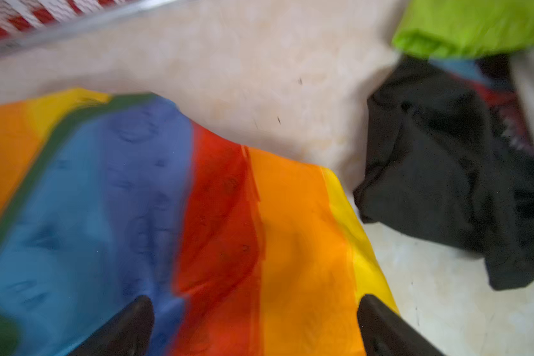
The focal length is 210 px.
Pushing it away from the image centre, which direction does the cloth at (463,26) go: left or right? right
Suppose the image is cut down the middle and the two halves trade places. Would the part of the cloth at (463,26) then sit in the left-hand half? yes
